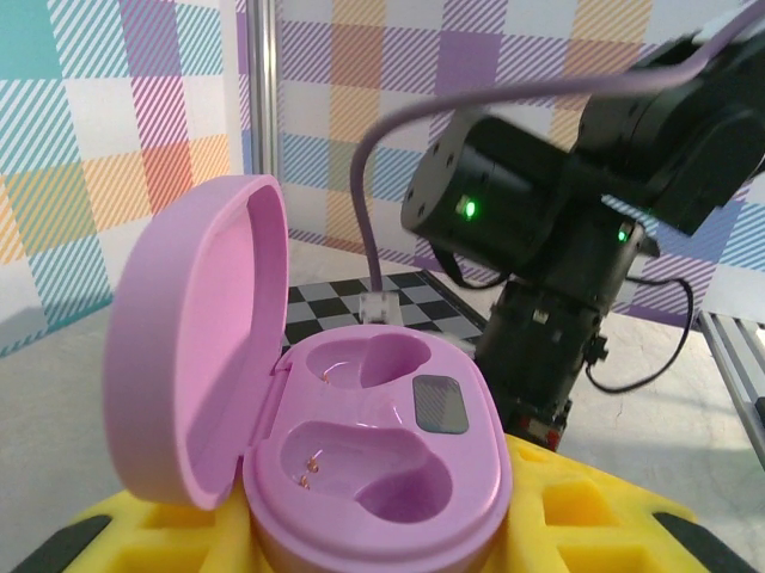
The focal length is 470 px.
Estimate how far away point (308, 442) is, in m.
0.07
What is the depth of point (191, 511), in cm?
6.3
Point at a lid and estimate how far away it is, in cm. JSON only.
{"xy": [193, 247], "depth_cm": 5.3}
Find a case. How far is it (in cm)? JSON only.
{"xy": [362, 438], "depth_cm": 7.3}
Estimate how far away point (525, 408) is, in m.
0.22
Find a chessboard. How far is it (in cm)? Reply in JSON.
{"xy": [319, 307], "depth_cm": 52.7}
